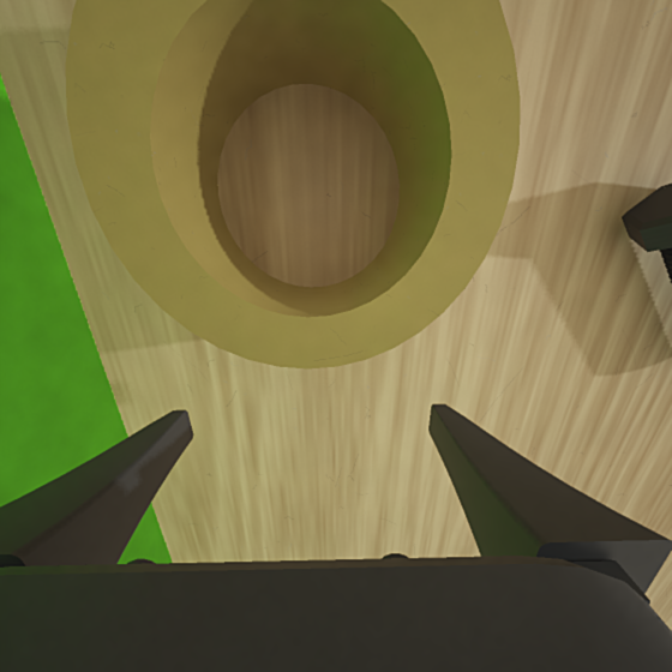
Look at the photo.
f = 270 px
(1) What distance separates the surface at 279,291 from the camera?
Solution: ~0.108 metres
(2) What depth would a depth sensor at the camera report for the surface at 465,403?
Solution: ~0.159 metres
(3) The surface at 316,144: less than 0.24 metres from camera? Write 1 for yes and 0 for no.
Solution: 1
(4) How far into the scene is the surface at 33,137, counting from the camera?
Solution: ~0.102 metres
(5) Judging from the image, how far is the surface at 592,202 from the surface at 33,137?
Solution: ~0.231 metres
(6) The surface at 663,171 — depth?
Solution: ~0.120 metres
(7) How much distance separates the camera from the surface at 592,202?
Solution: ~0.123 metres
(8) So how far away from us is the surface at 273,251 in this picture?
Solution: ~0.122 metres
